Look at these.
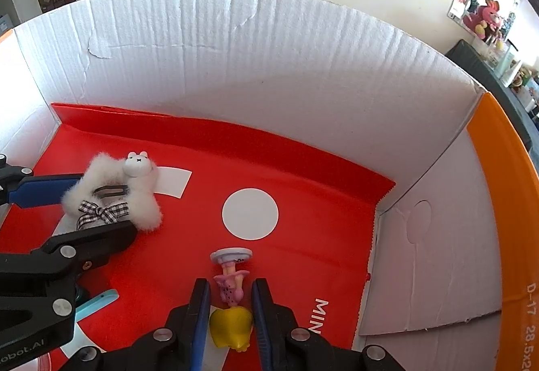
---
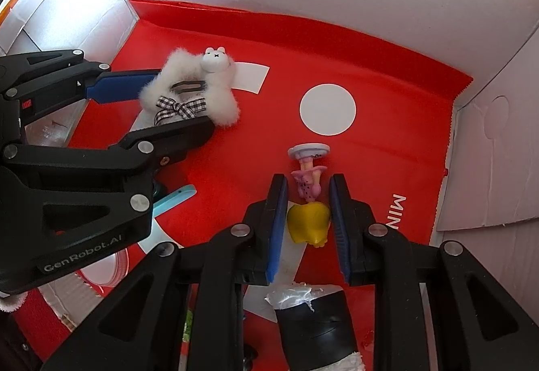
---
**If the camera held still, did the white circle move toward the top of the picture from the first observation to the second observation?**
yes

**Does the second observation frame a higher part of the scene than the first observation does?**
no

